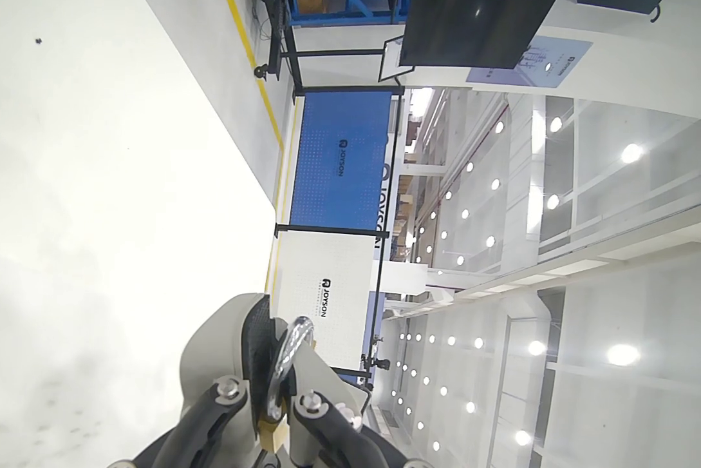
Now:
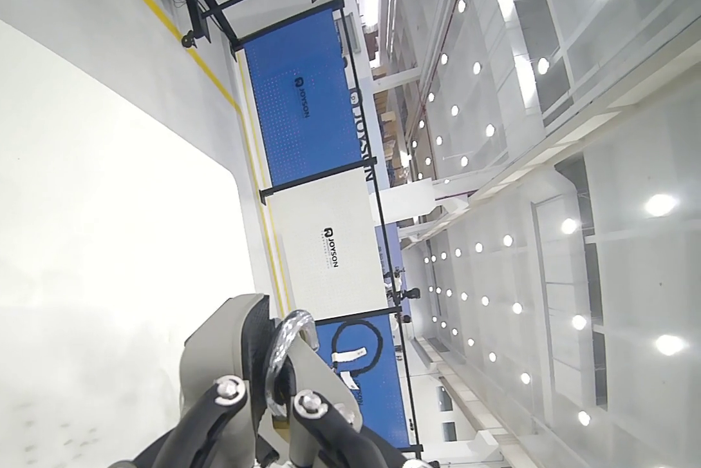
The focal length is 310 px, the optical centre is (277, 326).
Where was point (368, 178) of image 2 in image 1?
[376, 246]
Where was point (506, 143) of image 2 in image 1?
[501, 257]
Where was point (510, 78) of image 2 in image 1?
[521, 203]
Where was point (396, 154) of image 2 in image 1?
[403, 233]
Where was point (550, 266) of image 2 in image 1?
[509, 378]
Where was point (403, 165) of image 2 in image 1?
[407, 245]
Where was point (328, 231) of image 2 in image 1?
[326, 282]
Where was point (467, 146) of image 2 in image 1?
[466, 248]
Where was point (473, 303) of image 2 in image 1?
[432, 389]
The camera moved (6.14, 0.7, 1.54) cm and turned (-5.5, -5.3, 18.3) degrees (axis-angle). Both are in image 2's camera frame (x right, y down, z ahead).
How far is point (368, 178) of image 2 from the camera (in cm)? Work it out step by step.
In image 1: (376, 246)
Lens distortion: small
Corrected for the turn = (376, 246) rotated by (5.5, 5.3, -18.3) degrees = (375, 177)
Disparity in x = 375 - 368 = 7 px, too small to triangulate
Depth ≈ 289.5 cm
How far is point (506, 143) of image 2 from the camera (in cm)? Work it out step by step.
In image 1: (501, 257)
Lens distortion: too large to triangulate
Depth ≈ 419.8 cm
